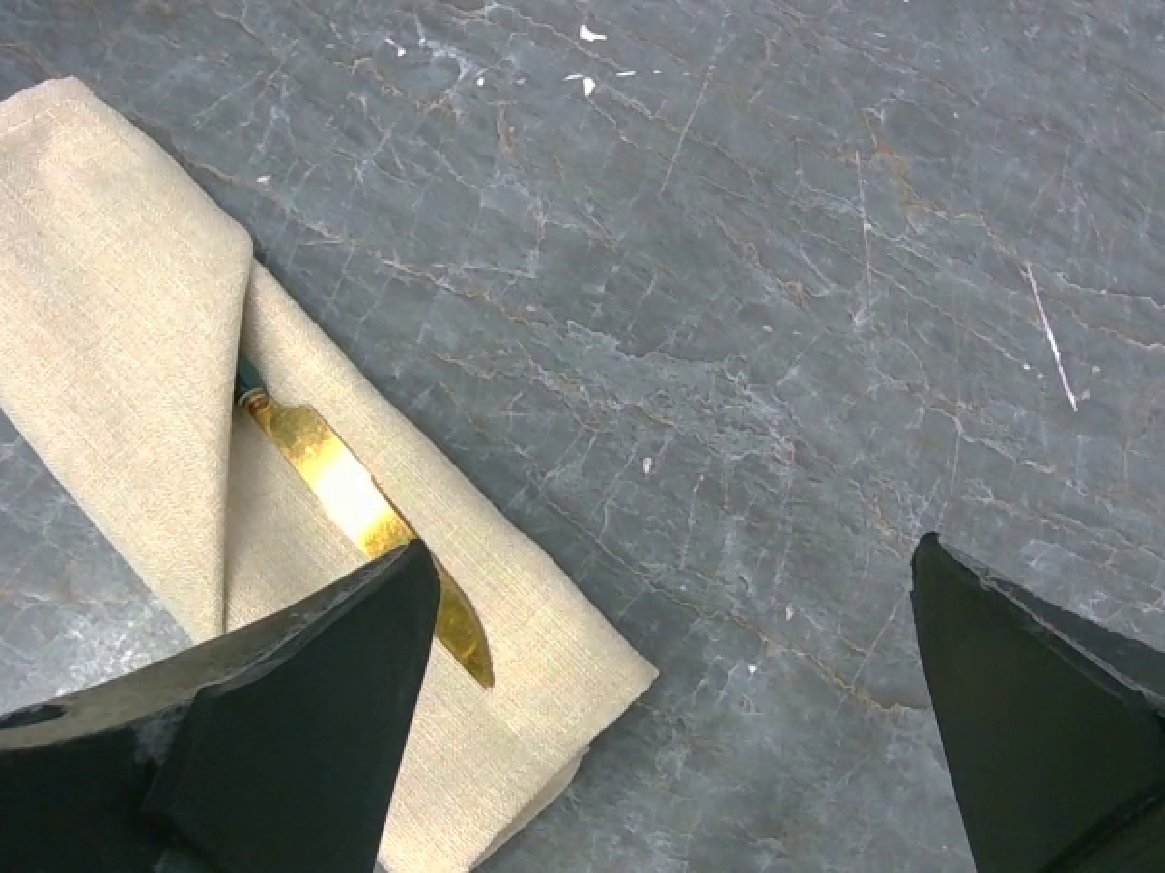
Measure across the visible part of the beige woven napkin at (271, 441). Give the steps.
True size: about 8.5 cm
Edges: (131, 567), (354, 368)
Apparent size = sqrt((354 - 131)^2 + (567 - 368)^2) = 299 px
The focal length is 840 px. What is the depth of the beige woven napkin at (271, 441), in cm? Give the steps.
Depth = focal length * true size / apparent size = 840 * 8.5 / 299 = 23.9 cm
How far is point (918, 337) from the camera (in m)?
0.342
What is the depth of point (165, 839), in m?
0.071
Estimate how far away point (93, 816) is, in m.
0.063
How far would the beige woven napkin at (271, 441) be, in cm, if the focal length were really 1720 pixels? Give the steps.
Depth = focal length * true size / apparent size = 1720 * 8.5 / 299 = 48.9 cm
